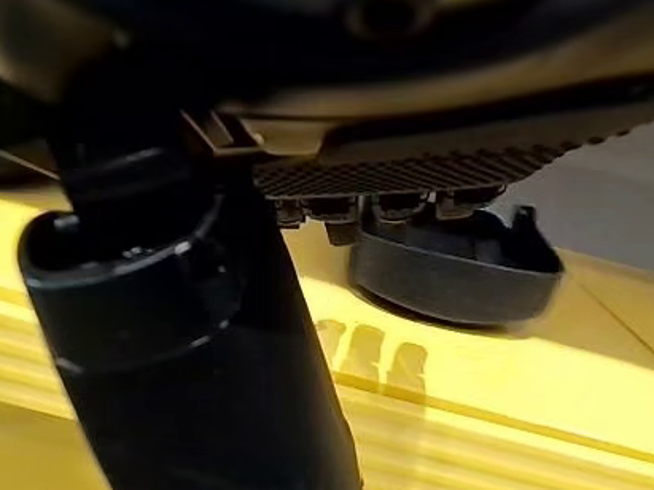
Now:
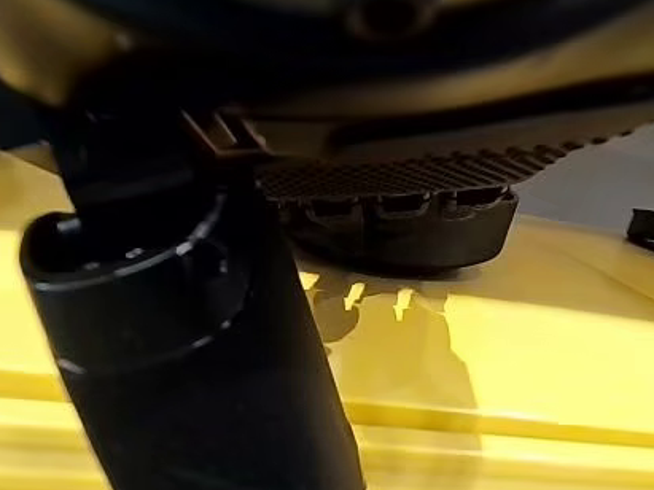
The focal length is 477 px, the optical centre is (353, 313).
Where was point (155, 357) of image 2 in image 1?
on the gripper
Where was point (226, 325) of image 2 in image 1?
on the gripper
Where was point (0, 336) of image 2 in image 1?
hidden
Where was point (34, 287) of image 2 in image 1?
on the gripper
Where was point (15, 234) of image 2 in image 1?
hidden
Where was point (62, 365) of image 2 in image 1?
on the gripper
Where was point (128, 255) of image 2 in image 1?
on the gripper
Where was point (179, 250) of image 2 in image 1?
on the gripper
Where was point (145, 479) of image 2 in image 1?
on the gripper
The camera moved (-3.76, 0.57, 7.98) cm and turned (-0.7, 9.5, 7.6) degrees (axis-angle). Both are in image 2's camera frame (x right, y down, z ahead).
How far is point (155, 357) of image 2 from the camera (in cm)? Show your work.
Match in image 1: it moves with the camera, so can't triangulate
Depth ≈ 5.5 cm
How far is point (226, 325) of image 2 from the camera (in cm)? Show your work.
Match in image 1: it moves with the camera, so can't triangulate
Depth ≈ 5.8 cm
